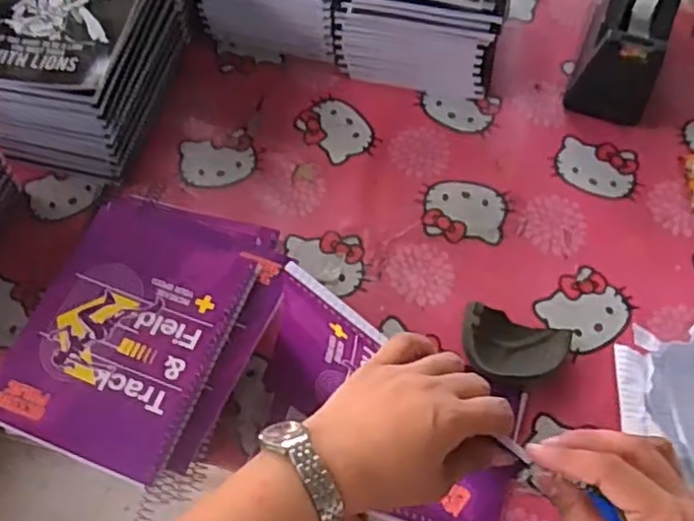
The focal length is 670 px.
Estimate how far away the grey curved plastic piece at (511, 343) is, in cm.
57.9
